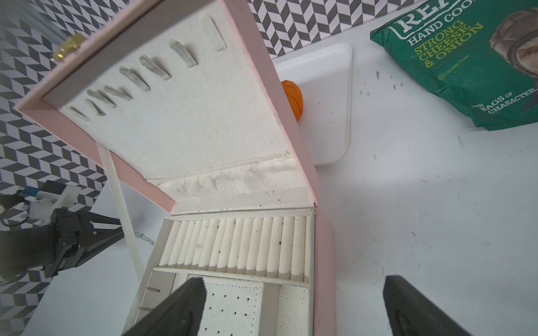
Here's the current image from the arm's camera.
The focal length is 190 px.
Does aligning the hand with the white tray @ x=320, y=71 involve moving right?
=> yep
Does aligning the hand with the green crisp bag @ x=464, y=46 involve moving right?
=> yep
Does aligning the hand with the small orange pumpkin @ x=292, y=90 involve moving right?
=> yep
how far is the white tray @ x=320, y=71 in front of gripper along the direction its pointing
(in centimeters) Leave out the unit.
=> 36.7
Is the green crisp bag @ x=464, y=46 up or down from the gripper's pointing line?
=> up
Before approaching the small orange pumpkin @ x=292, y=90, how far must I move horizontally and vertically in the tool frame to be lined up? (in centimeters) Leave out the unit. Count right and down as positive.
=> 1.3, -6.6
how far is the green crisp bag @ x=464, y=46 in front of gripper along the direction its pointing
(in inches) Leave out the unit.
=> 9.4
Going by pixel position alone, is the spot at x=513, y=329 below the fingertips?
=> yep
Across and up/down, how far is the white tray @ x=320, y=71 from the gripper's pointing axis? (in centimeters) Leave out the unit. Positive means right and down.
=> 7.3, -9.3
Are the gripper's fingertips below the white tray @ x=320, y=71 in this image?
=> yep
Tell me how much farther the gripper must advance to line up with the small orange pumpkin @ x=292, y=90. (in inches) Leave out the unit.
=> 11.0
